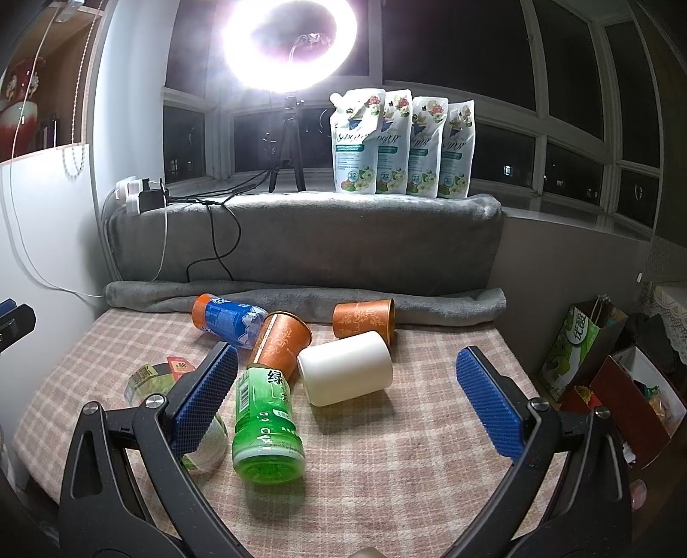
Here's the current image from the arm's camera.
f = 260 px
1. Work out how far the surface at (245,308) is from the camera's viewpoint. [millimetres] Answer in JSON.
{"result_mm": 357}
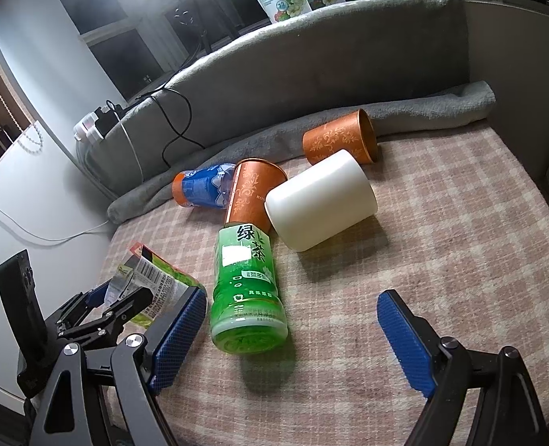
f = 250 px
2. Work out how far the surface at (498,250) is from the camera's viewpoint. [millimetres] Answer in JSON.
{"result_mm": 155}
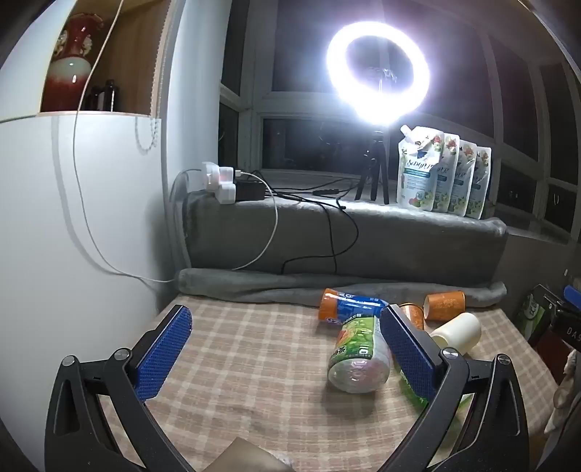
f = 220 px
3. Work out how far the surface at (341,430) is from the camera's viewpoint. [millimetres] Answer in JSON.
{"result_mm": 198}
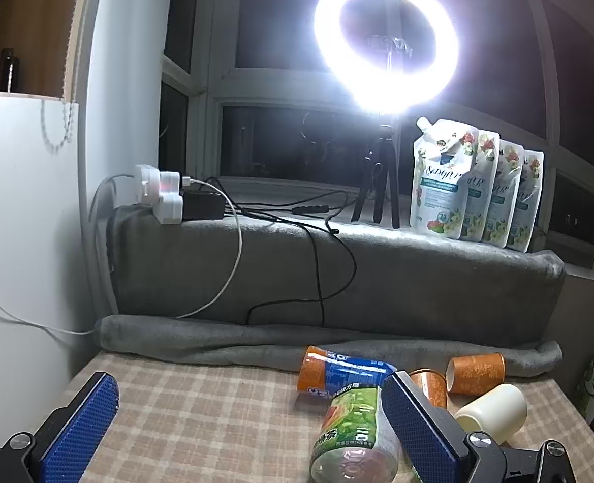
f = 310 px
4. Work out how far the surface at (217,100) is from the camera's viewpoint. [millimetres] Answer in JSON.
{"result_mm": 1076}
